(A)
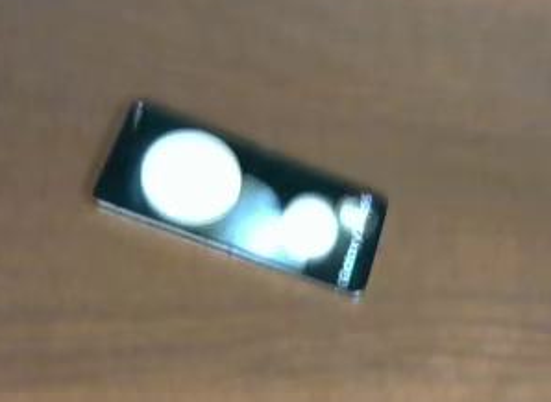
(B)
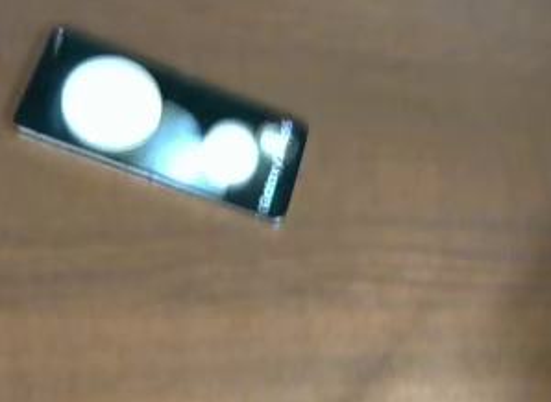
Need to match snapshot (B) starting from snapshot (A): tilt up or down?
down

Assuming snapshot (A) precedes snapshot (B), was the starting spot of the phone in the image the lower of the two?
yes

